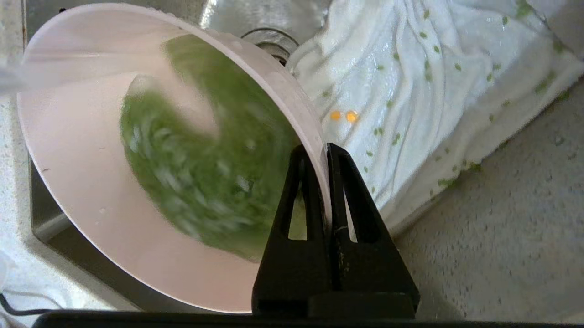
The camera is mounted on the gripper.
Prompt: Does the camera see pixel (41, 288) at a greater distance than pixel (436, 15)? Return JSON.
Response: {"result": true}

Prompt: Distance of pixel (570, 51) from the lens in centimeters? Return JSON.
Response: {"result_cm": 29.7}

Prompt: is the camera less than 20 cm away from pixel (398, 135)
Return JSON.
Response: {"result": false}

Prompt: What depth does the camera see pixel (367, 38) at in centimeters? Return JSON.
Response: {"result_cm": 32.6}

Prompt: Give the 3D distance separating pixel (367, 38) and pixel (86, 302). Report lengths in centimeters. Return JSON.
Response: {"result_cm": 46.3}

